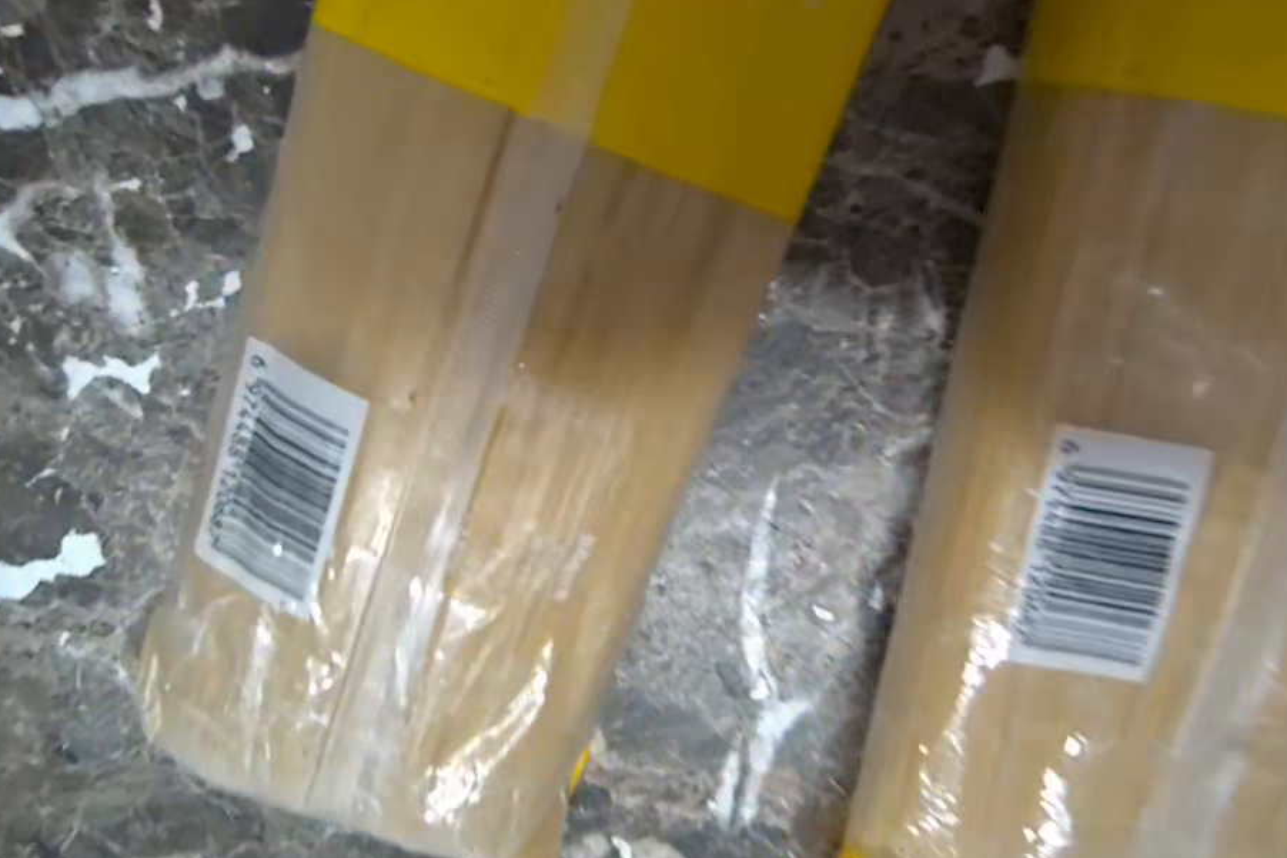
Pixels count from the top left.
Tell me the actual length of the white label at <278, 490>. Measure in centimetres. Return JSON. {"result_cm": 4}
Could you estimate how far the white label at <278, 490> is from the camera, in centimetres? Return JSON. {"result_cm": 16}
